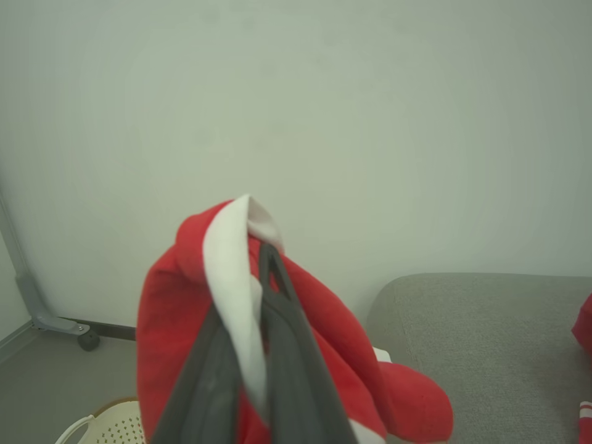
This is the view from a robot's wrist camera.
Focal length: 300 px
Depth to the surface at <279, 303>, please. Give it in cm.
7.5 centimetres, roughly.
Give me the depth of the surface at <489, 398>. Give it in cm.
Approximately 31.0 centimetres.
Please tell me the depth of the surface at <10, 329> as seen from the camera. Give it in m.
Its depth is about 0.773 metres.
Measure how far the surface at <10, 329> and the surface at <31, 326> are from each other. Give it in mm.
Best guess: 67 millimetres.
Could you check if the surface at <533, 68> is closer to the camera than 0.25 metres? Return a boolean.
false
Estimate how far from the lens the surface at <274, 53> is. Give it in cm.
Approximately 55.2 centimetres.
